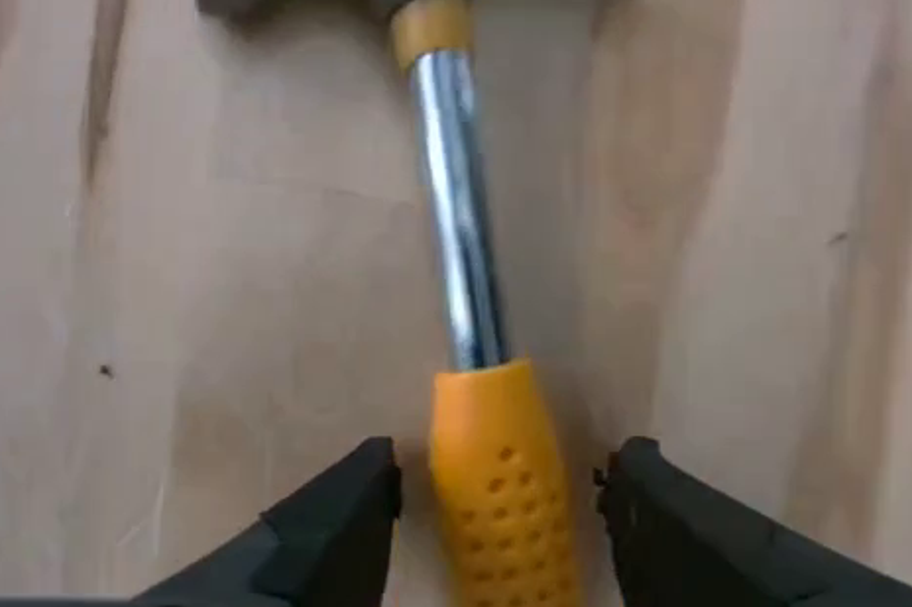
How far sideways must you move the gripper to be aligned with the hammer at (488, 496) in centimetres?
left 0.2
